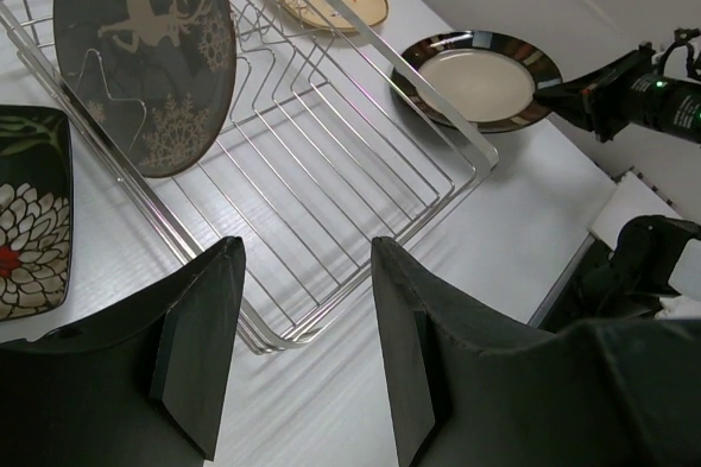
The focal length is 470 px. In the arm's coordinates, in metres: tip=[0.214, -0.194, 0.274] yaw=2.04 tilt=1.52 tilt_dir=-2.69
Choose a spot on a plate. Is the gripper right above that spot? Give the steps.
Plate: at (5, 153)
Spot straight below the gripper: (202, 407)
Offset right in the picture ≈ -0.194 m
Offset up in the picture ≈ 0.182 m
Picture right, in the arm's axes = (cos(yaw), sin(yaw)) = (cos(2.04), sin(2.04)) = (-0.452, 0.892)
Picture up, in the arm's axes = (-sin(yaw), cos(yaw)) = (-0.892, -0.452)
Move = offset right × picture right + offset up × picture up = -0.194 × (-0.452, 0.892) + 0.182 × (-0.892, -0.452) = (-0.075, -0.255) m
Goal = tip + move = (0.214, -0.194) + (-0.075, -0.255) = (0.139, -0.449) m
Length of the move = √((-0.075)² + (-0.255)²) = 0.266 m
Lined up (within 0.02 m)? 0.266 ≥ 0.02, so no
